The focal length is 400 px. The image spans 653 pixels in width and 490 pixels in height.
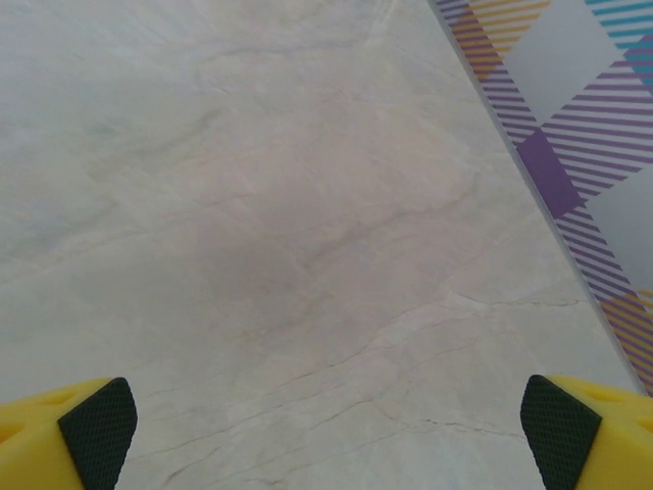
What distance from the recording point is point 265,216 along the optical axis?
0.26 metres

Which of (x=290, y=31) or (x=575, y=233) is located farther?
(x=575, y=233)

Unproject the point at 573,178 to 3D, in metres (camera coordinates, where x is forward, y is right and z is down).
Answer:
(0.369, 0.234, -0.063)

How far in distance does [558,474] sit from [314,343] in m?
0.16

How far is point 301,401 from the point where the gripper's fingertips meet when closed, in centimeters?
13.6

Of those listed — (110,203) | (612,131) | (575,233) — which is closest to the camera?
(110,203)

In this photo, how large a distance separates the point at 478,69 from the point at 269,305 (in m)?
0.38

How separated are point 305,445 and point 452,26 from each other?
47.8 cm

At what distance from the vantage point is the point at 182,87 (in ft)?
0.92

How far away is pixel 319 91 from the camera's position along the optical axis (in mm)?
314

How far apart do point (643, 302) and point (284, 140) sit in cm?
32.4

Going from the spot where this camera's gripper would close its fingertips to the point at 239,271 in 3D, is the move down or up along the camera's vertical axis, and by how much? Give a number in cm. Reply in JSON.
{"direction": "up", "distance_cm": 2.0}

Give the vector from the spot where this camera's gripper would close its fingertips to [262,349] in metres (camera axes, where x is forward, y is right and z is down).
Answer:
(0.132, -0.034, 0.023)

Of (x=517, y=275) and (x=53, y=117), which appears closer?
(x=53, y=117)

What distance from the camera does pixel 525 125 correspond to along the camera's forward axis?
405mm

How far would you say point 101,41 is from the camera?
0.28 metres

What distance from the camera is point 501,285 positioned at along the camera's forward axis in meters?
0.29

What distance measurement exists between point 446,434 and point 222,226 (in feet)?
0.60

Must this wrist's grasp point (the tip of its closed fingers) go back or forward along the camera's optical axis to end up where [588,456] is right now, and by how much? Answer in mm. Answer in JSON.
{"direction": "back", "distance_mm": 22}

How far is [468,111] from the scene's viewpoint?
13.88 inches

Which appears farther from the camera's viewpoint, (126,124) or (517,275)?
(517,275)

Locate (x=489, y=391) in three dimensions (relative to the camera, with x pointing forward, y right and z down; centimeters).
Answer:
(25.2, 10.6, 9.2)

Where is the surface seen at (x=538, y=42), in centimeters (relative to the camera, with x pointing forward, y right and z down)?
(37.7, 20.6, -19.4)

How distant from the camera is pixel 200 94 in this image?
281 millimetres

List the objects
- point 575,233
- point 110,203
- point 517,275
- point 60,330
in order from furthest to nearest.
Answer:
point 575,233 → point 517,275 → point 110,203 → point 60,330

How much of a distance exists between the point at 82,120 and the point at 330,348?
208mm

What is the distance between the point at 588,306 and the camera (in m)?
0.30
